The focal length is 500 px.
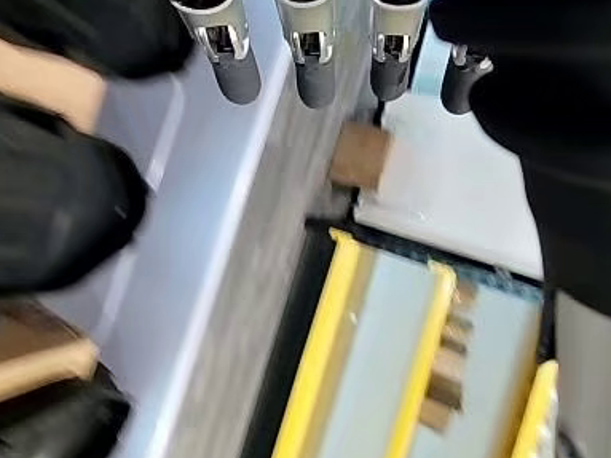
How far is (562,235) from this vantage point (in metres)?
0.060

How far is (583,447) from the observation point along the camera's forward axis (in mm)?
71

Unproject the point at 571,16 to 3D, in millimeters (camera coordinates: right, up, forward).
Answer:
(27, 21, 47)

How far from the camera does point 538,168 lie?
5.9 centimetres

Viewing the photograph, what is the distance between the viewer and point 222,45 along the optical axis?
0.152 metres

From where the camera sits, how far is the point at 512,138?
60 millimetres

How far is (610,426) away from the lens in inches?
2.58

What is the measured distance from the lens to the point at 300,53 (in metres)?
0.167

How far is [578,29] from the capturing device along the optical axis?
0.047 metres

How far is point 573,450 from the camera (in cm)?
7.3
